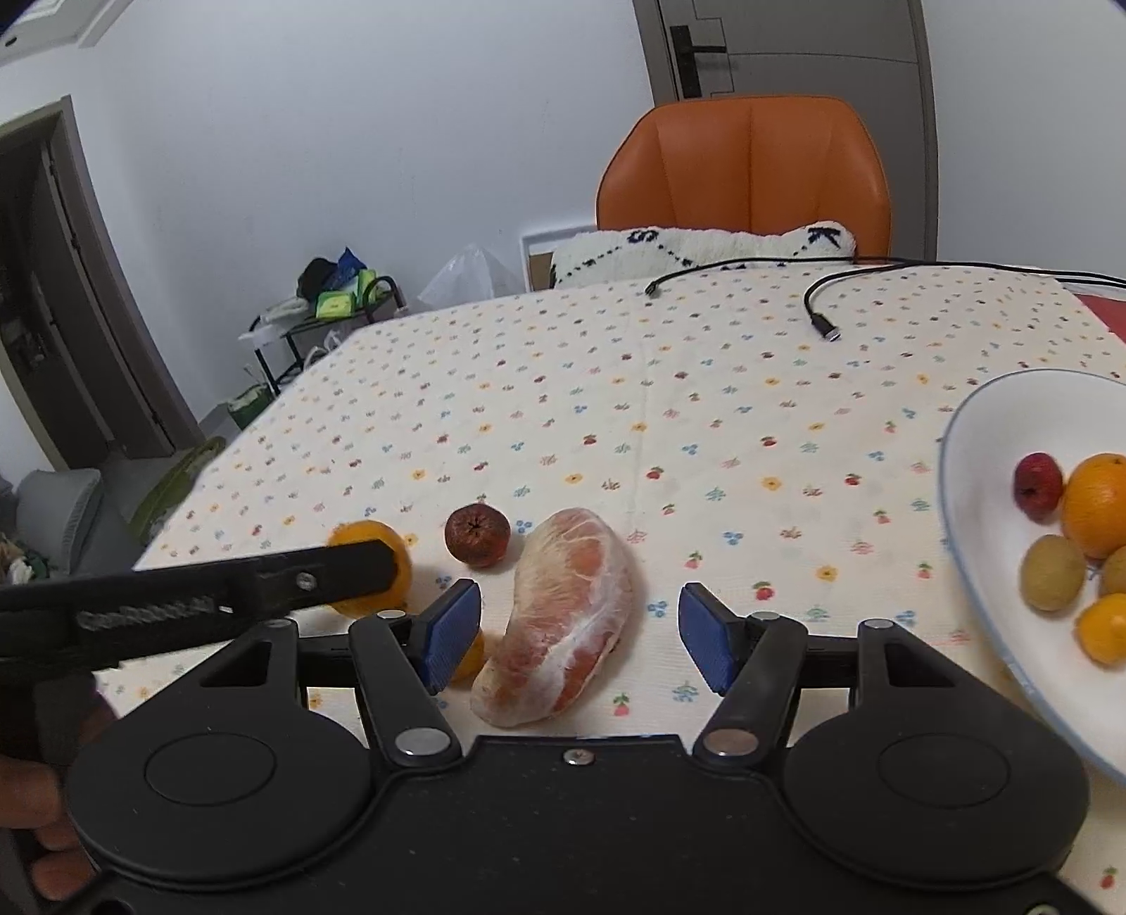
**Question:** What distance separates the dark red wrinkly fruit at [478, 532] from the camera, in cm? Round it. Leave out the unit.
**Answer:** 20

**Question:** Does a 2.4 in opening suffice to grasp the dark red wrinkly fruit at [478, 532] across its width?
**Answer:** Yes.

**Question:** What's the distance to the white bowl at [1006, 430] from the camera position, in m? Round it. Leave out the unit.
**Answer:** 0.16

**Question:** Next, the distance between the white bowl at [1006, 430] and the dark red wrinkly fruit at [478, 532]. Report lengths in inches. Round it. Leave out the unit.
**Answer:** 9

